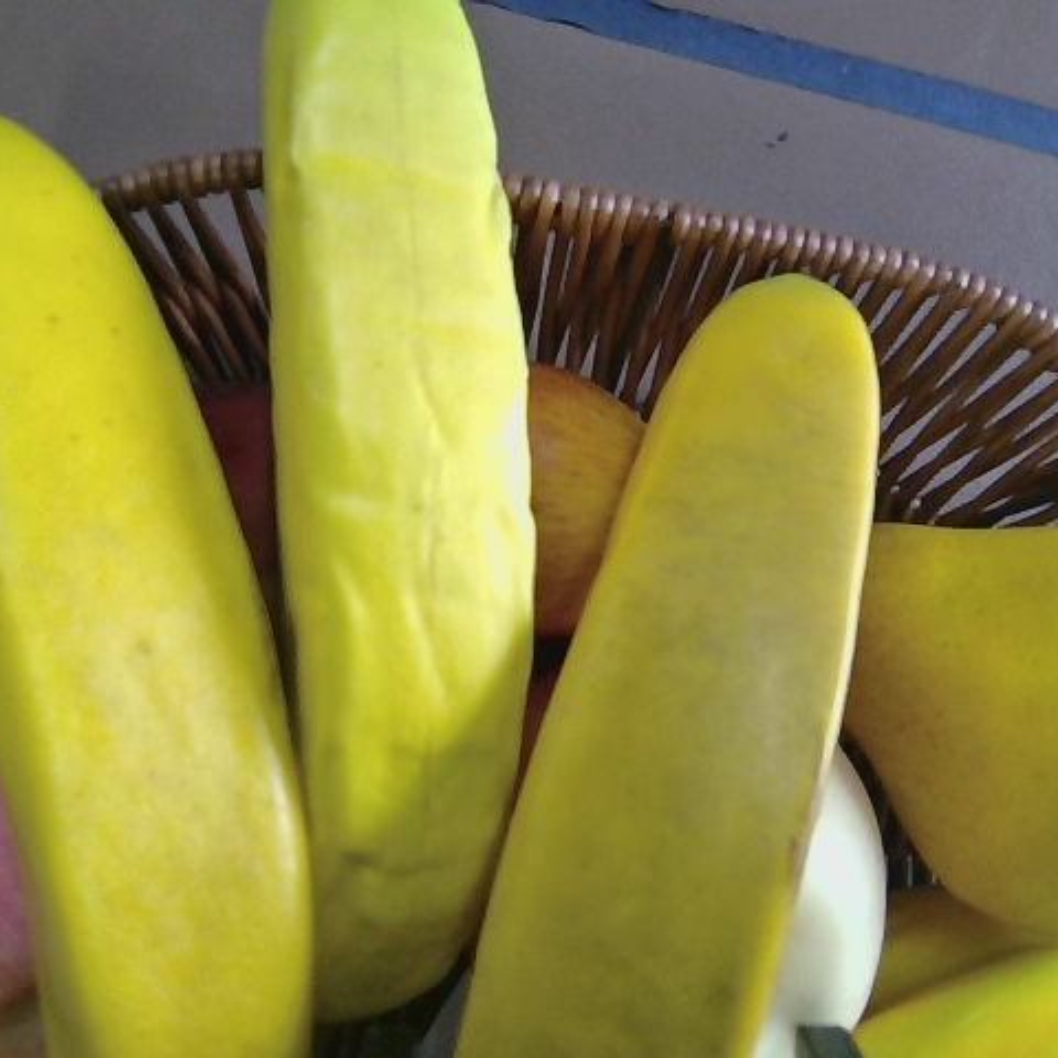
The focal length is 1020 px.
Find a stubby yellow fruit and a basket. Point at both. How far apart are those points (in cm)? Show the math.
Stubby yellow fruit: at (1032, 710), depth ~ 16.9 cm
Basket: at (1019, 419), depth ~ 20.7 cm
Offset in the image plane ~ 5.5 cm
Depth offset = 20.7 - 16.9 = 3.8 cm
Total distance = sqrt(offset in the image plane**2 + depth offset**2) = sqrt(5.5**2 + 3.8**2) = 6.7 cm
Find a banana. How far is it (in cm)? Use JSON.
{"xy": [98, 567], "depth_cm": 13.0}
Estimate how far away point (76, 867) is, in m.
0.123
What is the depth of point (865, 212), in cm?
23.3
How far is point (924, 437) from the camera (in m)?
0.219
